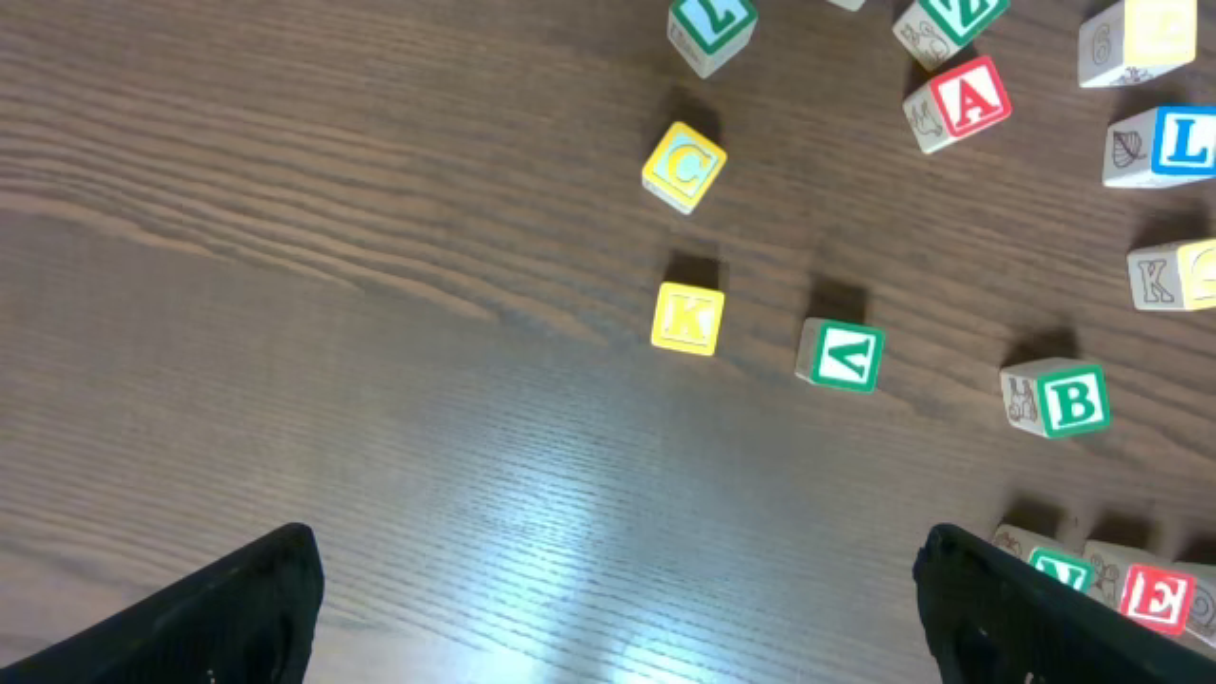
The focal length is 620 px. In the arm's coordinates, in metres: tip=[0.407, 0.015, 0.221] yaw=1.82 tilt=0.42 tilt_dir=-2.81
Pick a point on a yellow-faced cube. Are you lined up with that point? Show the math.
Yellow-faced cube: at (681, 170)
Spot straight below the gripper: (626, 389)
Offset right in the image ≈ 0.025 m
Offset up in the image ≈ 0.105 m
Image right, in the arm's axes = (cos(yaw), sin(yaw)) = (cos(1.82), sin(1.82)) = (-0.247, 0.969)
Image up, in the arm's axes = (-sin(yaw), cos(yaw)) = (-0.969, -0.247)
Move = offset right × image right + offset up × image up = 0.025 × (-0.247, 0.969) + 0.105 × (-0.969, -0.247) = (-0.108, -0.002) m
Goal = tip + move = (0.407, 0.015) + (-0.108, -0.002) = (0.299, 0.013) m
Distance to move = √((-0.108)² + (-0.002)²) = 0.108 m
Lined up (within 0.02 m)? 0.108 ≥ 0.02, so no
